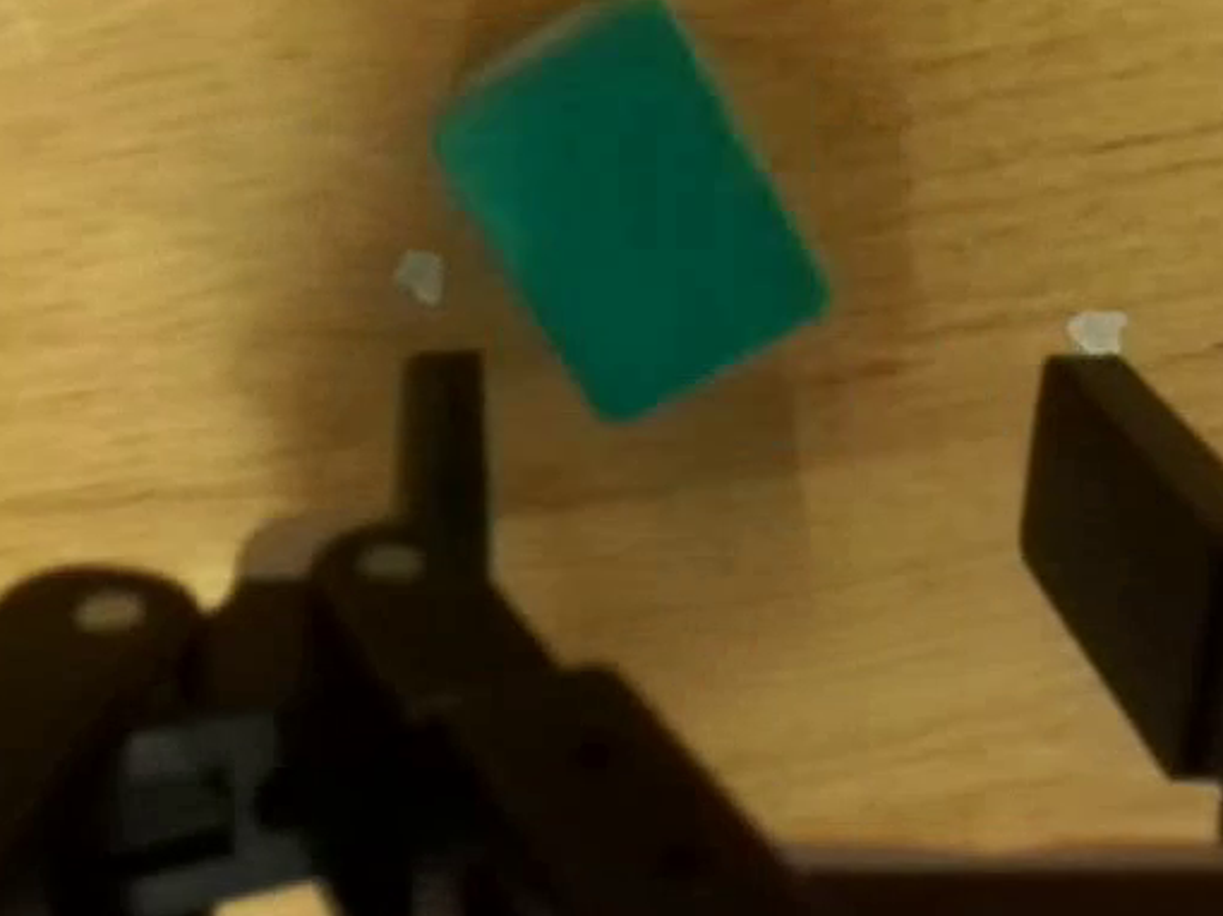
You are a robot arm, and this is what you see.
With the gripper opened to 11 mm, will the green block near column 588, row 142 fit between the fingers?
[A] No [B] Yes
A
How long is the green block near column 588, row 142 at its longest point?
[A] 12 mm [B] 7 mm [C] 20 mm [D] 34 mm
D
